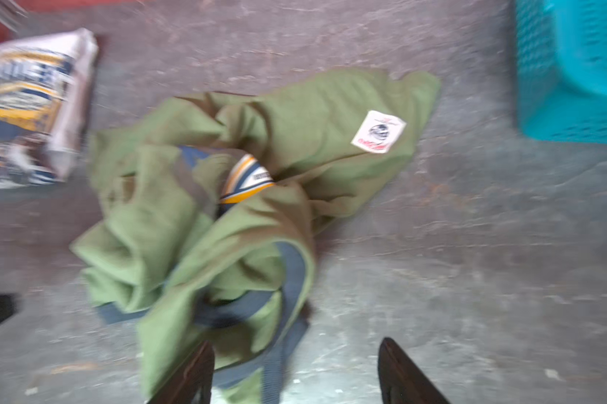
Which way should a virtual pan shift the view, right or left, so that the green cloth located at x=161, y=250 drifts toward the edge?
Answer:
Right.
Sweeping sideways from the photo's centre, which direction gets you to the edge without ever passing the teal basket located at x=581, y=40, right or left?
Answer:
Left.
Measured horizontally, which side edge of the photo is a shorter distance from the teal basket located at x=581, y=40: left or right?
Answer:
Right.
